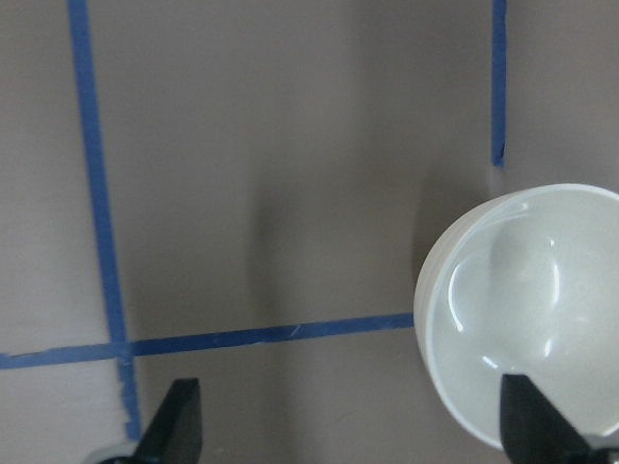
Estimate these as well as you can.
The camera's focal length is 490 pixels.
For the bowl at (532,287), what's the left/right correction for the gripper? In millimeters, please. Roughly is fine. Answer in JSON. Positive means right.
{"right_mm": 134}
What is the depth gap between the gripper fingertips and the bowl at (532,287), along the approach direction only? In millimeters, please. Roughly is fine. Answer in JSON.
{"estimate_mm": 167}
